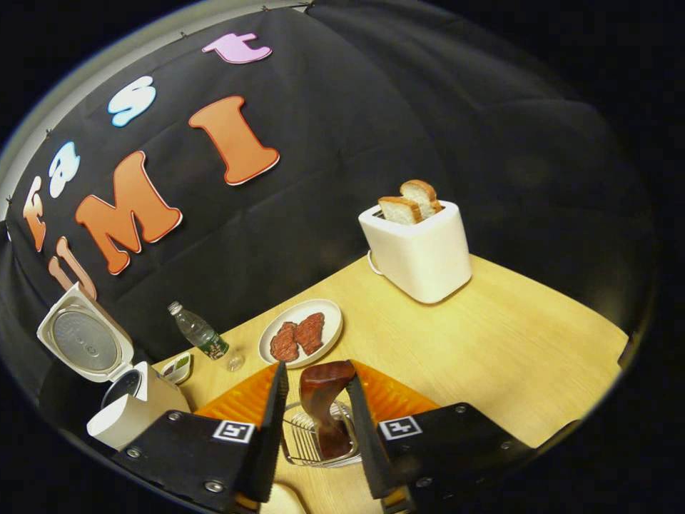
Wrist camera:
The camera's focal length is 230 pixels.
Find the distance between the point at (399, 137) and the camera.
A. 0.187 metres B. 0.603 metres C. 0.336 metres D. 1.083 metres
B.
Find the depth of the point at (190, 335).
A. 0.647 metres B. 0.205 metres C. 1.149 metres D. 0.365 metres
D.
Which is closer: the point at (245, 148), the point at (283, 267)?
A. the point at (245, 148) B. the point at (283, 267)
A.
